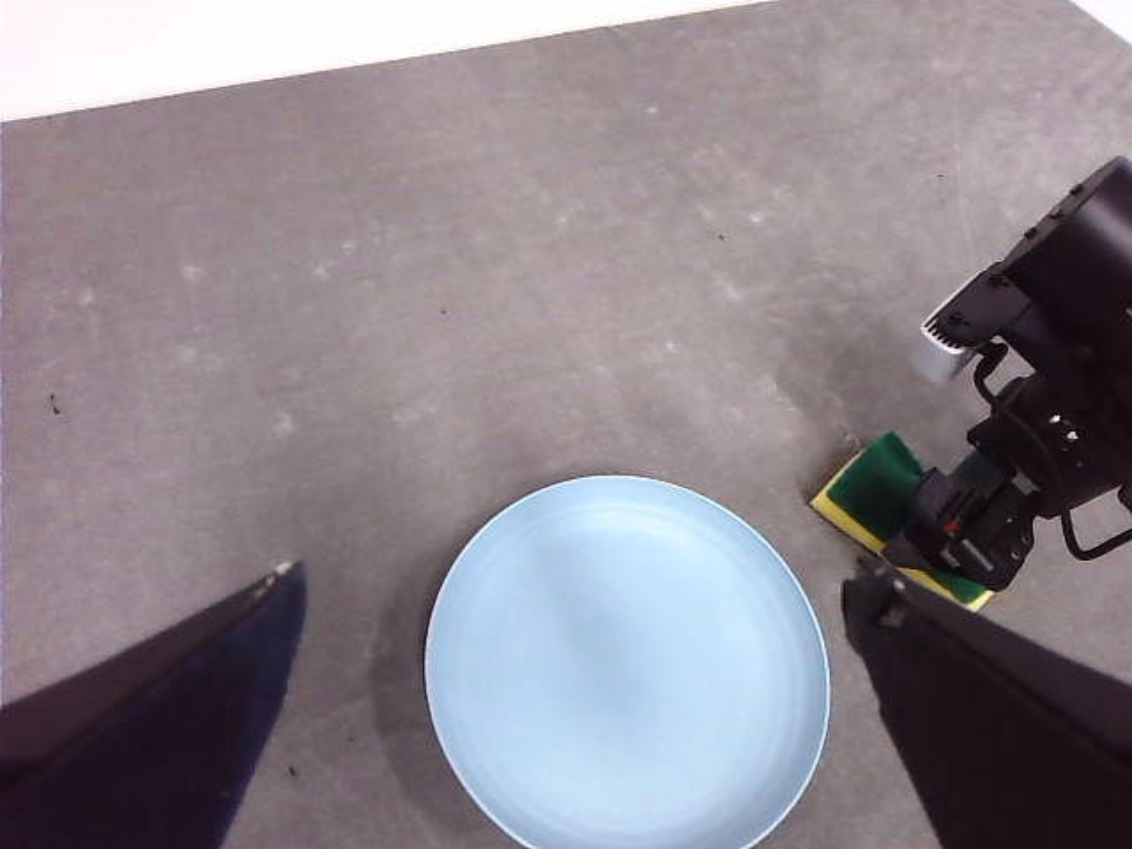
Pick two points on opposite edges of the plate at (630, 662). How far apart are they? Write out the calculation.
Physical size ≈ 20.5 cm
Edges: (425, 662), (828, 662)
Size in pixels = 828 − 425 = 403 px
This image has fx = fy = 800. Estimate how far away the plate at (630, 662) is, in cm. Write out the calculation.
Depth = focal length × physical size ÷ size in pixels = 800 × 20.5 ÷ 403 = 40.7 cm
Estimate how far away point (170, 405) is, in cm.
48.7
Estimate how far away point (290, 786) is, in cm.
37.5
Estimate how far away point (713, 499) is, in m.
0.493
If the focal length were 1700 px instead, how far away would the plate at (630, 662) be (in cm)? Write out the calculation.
Depth = focal length × physical size ÷ size in pixels = 1700 × 20.5 ÷ 403 = 86.5 cm
